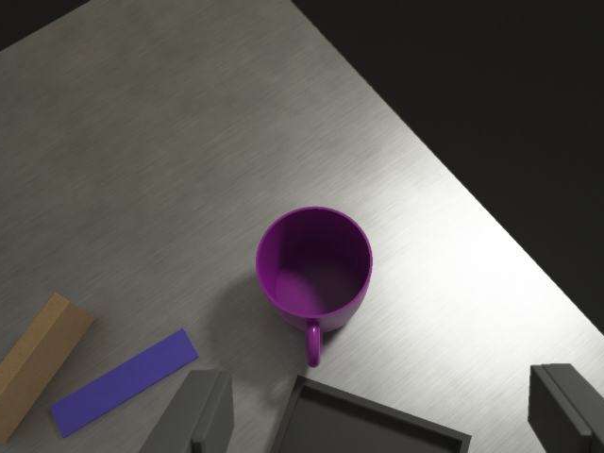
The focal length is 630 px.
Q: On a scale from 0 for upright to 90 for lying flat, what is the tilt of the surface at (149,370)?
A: 90 degrees
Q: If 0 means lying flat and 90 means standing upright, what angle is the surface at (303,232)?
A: 86 degrees
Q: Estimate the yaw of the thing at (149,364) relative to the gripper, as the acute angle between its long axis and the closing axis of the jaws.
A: 31 degrees
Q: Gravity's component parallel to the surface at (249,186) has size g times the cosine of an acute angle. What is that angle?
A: 90 degrees
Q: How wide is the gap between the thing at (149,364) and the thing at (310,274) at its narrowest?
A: 3 inches
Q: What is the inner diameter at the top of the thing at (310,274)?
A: 3 inches
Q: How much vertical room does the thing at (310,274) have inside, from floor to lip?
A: 3 inches
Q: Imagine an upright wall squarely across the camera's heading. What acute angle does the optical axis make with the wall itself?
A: 21 degrees
